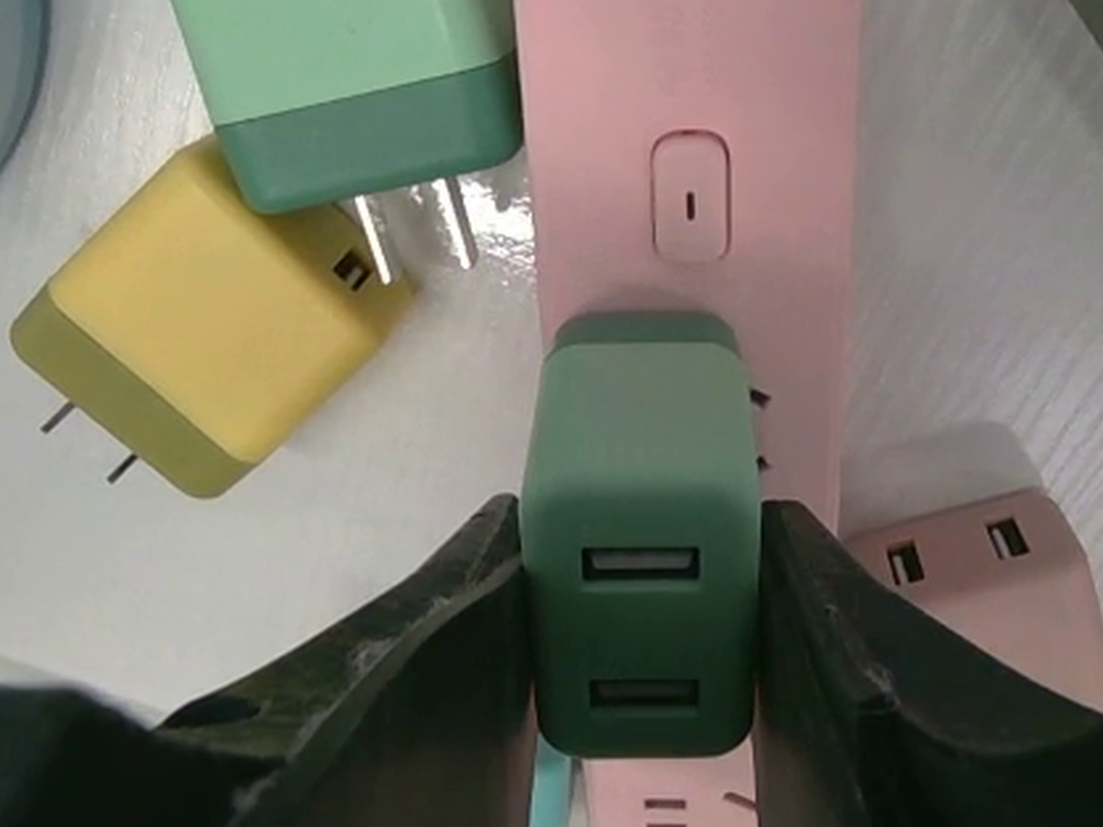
At full length, the teal plug at (638,501) measures close to 6 centimetres.
The camera is separated from the teal plug at (638,501) by 11 centimetres.
From the viewpoint of this photo, the yellow plug at (206,322) is 15 centimetres away.
